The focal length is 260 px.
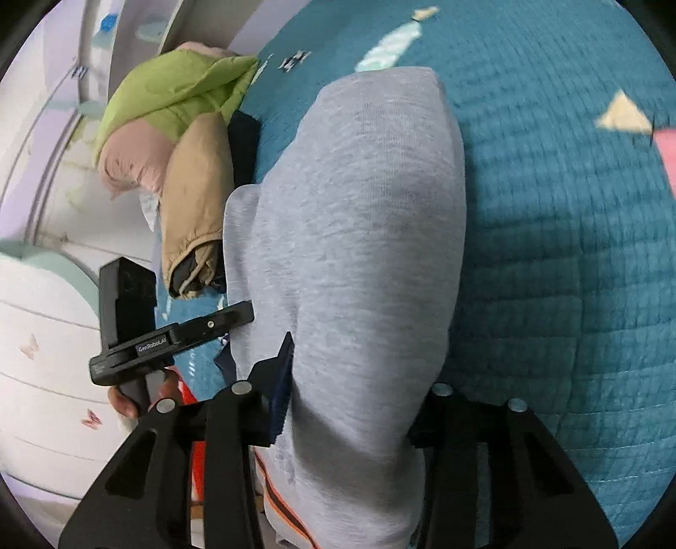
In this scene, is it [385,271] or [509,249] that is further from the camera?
[509,249]

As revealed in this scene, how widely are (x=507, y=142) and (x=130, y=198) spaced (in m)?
1.494

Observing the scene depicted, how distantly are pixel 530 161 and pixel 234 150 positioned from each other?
0.435 metres

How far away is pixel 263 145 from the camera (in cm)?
44.9

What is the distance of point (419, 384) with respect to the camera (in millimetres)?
73

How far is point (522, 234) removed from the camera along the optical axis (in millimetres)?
130

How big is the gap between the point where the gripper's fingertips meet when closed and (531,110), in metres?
0.226

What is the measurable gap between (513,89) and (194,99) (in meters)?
0.821

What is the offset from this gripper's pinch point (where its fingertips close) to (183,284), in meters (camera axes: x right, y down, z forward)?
(-0.232, -0.021, 0.208)

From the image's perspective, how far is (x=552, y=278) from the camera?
111 millimetres

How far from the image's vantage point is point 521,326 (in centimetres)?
12.1

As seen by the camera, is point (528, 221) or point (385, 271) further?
point (528, 221)

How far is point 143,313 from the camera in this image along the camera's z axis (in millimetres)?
204

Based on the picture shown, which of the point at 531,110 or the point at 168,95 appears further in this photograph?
the point at 168,95

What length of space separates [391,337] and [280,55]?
0.875 m

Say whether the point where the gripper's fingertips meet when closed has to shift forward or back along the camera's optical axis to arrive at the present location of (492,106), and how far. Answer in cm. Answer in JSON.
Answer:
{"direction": "forward", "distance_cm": 2.8}

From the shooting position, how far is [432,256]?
76 mm

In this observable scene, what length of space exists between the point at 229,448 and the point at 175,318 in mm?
866

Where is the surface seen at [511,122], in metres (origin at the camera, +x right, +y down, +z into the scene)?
(0.137, -0.119, 0.145)

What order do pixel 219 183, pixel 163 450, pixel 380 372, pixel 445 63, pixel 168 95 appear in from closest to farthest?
pixel 163 450
pixel 380 372
pixel 445 63
pixel 219 183
pixel 168 95

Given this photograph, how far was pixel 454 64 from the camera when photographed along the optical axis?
18.4 centimetres

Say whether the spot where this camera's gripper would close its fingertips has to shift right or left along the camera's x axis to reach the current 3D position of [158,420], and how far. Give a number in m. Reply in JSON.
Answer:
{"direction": "left", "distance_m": 0.056}

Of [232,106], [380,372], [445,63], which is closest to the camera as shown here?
[380,372]

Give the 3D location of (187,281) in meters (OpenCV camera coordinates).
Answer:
(-0.222, 0.012, 0.335)

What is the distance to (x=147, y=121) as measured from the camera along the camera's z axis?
534mm

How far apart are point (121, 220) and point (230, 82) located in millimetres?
894

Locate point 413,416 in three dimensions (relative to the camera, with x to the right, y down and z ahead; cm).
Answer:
(2.4, 4.6, 7.2)
